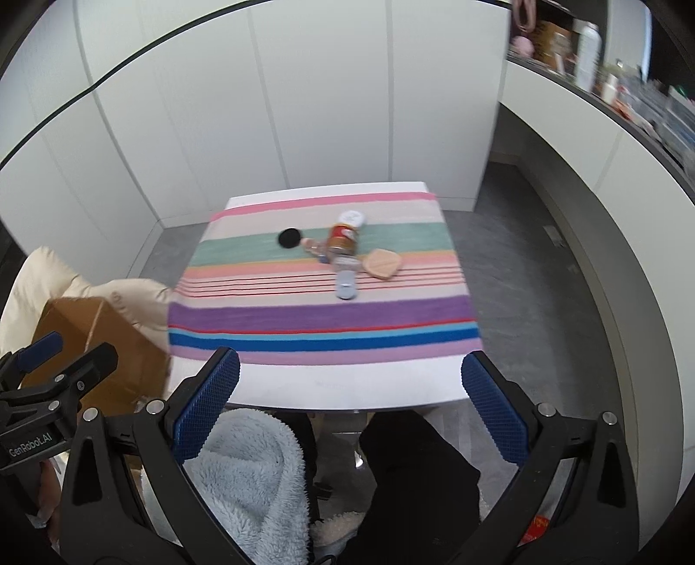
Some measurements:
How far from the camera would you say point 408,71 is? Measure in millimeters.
approx. 712 mm
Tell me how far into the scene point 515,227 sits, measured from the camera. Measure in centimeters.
approx. 116 cm
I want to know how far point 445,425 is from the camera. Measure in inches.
approx. 29 in
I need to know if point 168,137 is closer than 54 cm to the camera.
nope
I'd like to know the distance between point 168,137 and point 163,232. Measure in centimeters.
approx. 54 cm
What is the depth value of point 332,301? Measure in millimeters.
approx. 488 mm
